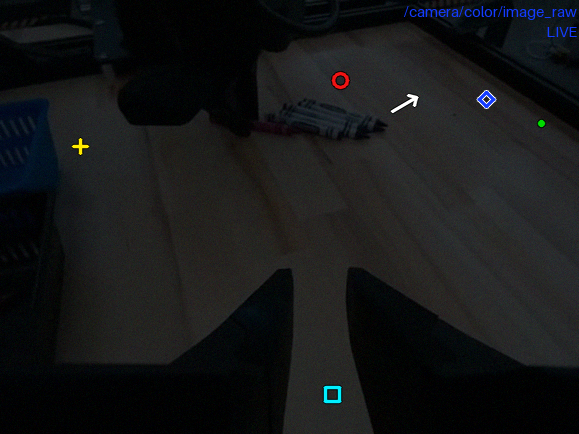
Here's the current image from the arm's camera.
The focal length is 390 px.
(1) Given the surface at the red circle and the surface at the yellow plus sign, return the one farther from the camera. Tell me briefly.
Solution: The surface at the red circle, by depth.
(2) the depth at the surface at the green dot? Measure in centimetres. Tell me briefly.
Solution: It's roughly 38.7 cm from the lens.
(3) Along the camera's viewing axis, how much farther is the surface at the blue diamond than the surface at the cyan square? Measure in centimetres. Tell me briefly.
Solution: That's about 20.9 cm.
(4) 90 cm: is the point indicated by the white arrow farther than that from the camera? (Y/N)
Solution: N.
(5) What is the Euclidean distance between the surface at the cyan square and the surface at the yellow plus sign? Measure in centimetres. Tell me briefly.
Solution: 30.9 cm
